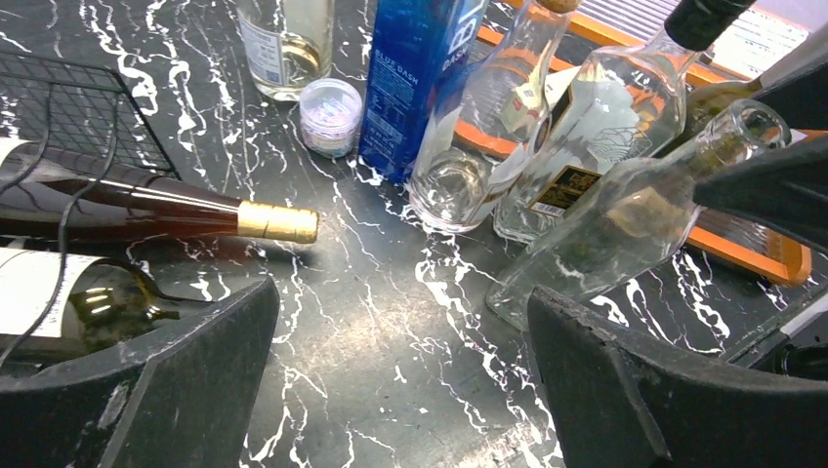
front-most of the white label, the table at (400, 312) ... white label
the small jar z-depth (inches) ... 15.8
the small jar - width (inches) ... 2.3
